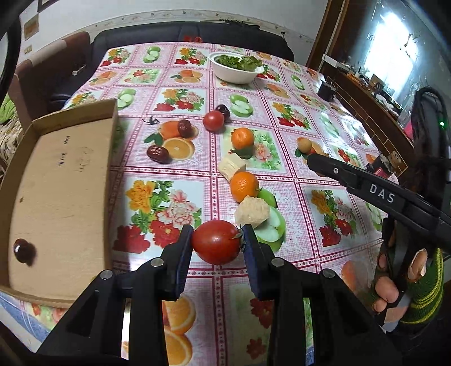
### The red tomato at [213, 120] is the target. Which way does the shallow brown cardboard tray at [75, 153] have to move in the image to reach it, right or left? Format: JSON
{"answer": "right"}

### if the fingers only open to 0.018 m, is the red tomato at [213, 120] narrow enough for them? Format: JSON
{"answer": false}

